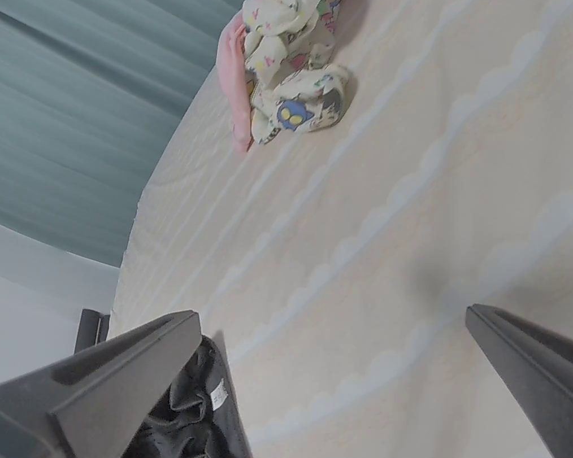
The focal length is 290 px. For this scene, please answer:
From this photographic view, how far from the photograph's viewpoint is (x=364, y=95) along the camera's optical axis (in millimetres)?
220

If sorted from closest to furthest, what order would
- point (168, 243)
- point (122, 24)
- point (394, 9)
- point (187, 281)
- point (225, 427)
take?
point (394, 9) < point (225, 427) < point (187, 281) < point (168, 243) < point (122, 24)

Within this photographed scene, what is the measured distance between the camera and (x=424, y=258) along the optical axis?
14.3cm

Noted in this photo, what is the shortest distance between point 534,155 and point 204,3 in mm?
1611

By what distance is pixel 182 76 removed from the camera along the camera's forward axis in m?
1.444

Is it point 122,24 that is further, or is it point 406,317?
point 122,24

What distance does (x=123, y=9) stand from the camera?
3.673 ft

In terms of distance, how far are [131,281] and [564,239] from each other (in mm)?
1081

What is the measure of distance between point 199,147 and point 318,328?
1.972ft

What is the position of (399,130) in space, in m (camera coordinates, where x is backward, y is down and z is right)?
(-0.178, -0.064, 0.076)

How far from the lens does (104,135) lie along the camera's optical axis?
163.0 cm

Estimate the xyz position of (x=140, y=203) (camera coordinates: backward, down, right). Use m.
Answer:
(-1.476, -0.110, -0.767)

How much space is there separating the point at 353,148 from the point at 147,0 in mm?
1569

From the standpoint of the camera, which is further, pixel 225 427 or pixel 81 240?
pixel 81 240

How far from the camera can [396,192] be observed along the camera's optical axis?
170mm

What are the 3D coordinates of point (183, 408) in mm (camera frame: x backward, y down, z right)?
(-293, 193, -112)

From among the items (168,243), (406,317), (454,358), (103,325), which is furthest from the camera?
(103,325)

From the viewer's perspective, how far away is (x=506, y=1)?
117 mm

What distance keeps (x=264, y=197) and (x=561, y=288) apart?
270 mm

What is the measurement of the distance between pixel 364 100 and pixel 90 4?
66.01 inches

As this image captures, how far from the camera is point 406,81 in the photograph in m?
0.182

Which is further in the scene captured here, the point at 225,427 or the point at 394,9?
the point at 225,427

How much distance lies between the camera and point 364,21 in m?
0.255
